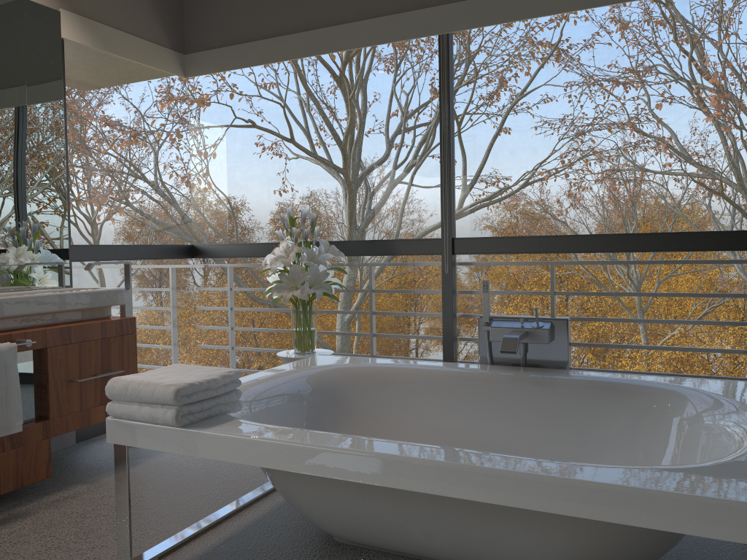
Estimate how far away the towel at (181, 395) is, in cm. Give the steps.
Edges: (105, 394), (241, 394)
True size: about 44.2 cm
Size in the image = 241 - 105 = 136 px
Focal length: about 650 px
Depth = focal length * true size / size in the image = 650 * 44.2 / 136 = 211.3 cm
